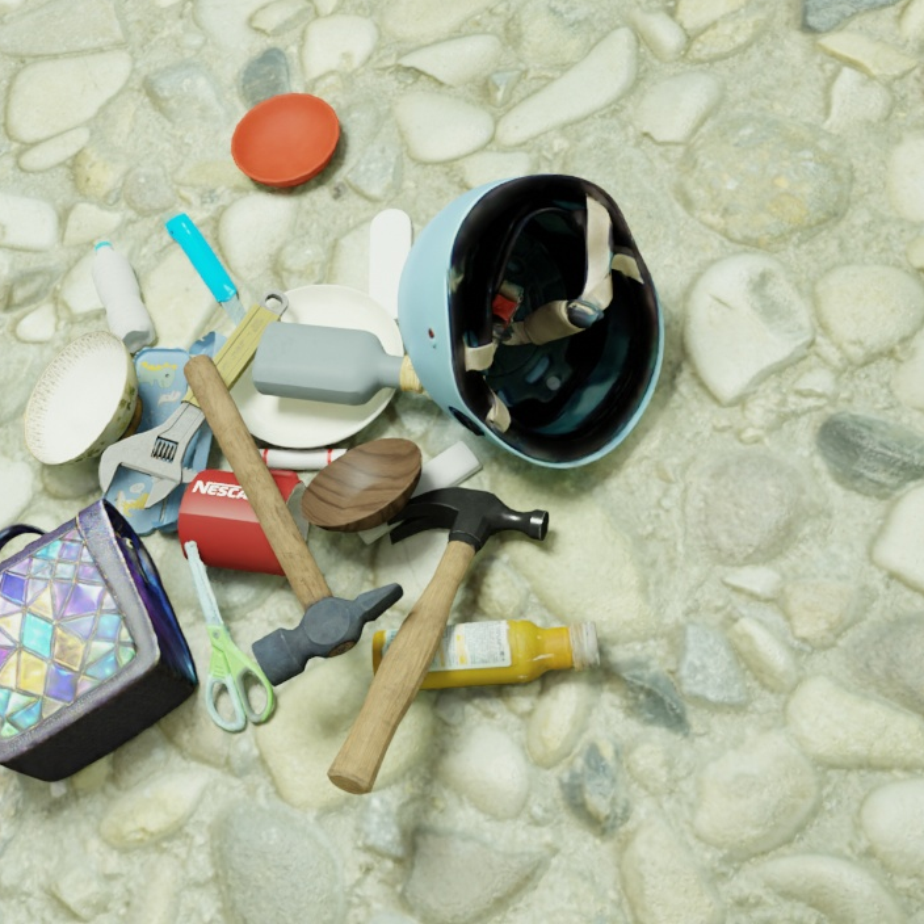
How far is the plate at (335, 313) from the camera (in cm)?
118.5
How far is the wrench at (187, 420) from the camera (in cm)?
114.8
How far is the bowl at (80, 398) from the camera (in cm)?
119.7
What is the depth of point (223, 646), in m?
1.052
